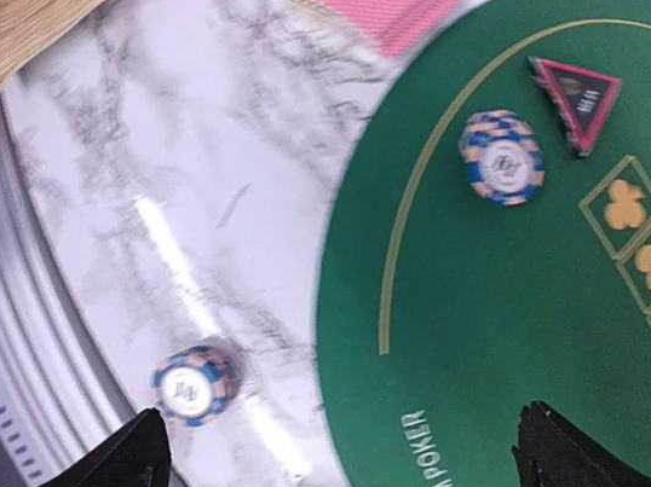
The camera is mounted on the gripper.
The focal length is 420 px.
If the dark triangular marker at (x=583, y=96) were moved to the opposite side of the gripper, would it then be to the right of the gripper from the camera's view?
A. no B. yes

A

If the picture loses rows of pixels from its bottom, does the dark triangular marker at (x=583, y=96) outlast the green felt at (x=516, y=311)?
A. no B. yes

B

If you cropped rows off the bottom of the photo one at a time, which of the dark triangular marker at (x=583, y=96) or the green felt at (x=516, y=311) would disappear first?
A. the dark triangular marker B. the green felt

B

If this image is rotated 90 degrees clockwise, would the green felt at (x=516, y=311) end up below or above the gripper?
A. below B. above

A

